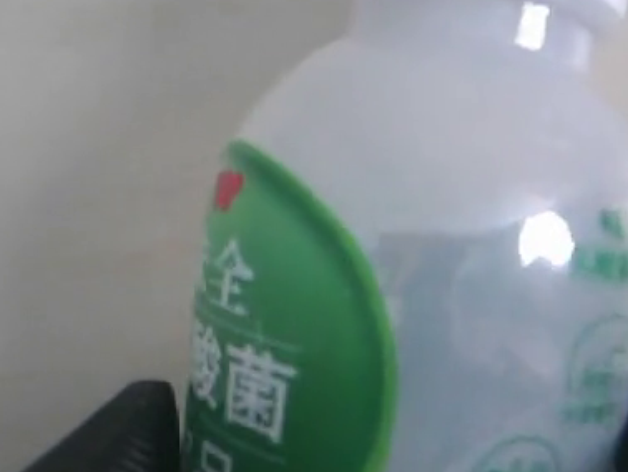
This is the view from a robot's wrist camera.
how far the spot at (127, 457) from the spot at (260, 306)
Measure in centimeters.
2.5 centimeters
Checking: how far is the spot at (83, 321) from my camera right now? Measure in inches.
6.7 inches
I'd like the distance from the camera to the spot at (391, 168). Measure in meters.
0.091 meters
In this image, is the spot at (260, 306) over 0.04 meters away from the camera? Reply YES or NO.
YES
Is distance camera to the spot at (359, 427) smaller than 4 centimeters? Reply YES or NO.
NO
